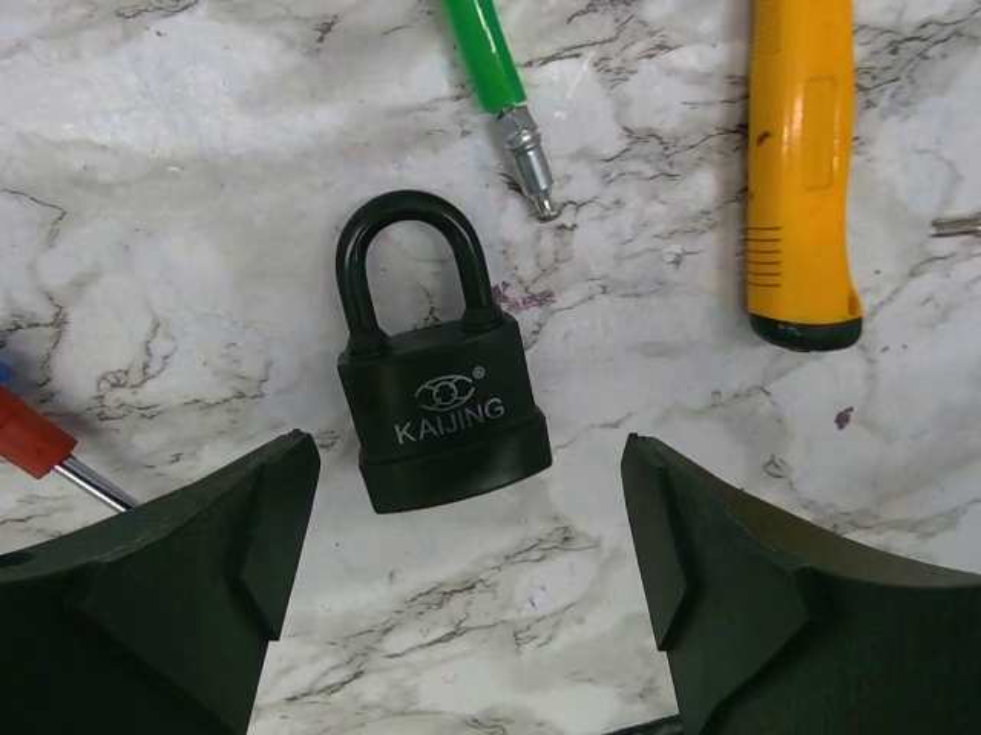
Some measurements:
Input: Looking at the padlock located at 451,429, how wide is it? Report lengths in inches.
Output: Measured across, the padlock located at 451,429 comes to 2.0 in.
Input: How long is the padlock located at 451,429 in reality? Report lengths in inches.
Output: The real-world length of the padlock located at 451,429 comes to approximately 3.5 in.
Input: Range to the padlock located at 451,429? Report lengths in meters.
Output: The estimated depth of the padlock located at 451,429 from the camera is 0.172 m.
